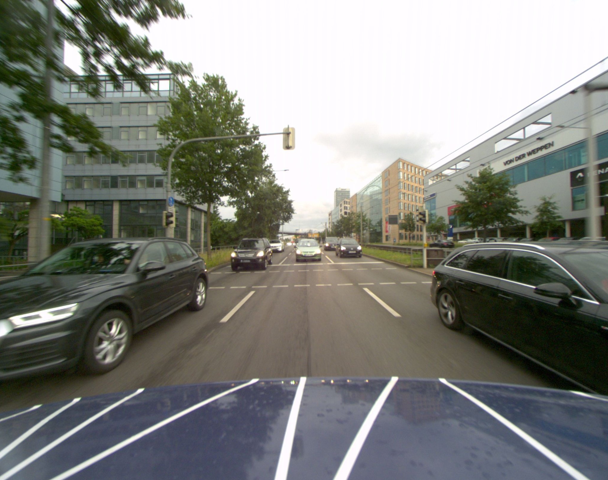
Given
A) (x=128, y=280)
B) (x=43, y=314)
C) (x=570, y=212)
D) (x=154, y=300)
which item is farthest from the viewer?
(x=570, y=212)

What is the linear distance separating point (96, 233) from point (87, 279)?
114ft

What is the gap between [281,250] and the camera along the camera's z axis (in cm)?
3034

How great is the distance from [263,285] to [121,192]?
118 ft

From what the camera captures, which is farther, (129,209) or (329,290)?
(129,209)

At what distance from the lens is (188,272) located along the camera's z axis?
5.64 meters

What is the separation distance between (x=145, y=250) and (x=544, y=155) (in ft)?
173

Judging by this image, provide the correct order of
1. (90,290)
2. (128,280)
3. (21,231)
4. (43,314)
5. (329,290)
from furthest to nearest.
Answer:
(329,290) > (21,231) > (128,280) > (90,290) > (43,314)

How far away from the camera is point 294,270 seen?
14176 millimetres

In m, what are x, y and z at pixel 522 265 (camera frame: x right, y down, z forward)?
(2.80, 0.33, 3.47)

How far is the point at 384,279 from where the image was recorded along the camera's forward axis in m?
10.7

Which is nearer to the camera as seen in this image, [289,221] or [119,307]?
[119,307]

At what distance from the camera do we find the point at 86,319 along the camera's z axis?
2.97 meters

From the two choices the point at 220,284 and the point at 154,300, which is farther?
the point at 220,284

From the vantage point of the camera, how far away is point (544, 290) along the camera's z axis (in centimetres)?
375

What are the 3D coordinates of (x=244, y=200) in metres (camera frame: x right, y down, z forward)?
(-6.90, -4.57, 31.48)

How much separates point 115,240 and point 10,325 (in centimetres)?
4095

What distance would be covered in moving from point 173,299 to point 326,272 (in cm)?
869

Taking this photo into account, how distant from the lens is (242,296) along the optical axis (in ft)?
26.6

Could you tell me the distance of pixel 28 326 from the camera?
2.64m

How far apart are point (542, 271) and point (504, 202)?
37.4 m

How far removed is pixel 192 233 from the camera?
43.7 meters

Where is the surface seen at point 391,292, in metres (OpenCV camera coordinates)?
(2.63, 1.57, 8.10)
